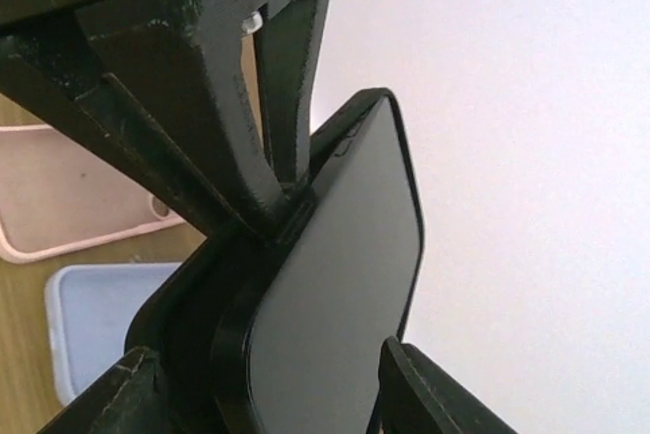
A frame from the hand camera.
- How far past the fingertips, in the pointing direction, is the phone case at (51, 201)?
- 0.20 m
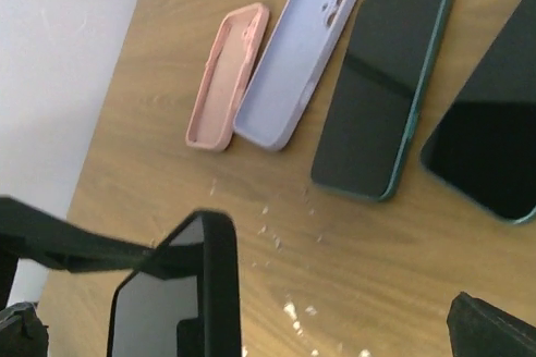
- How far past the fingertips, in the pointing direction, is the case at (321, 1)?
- 0.32 m
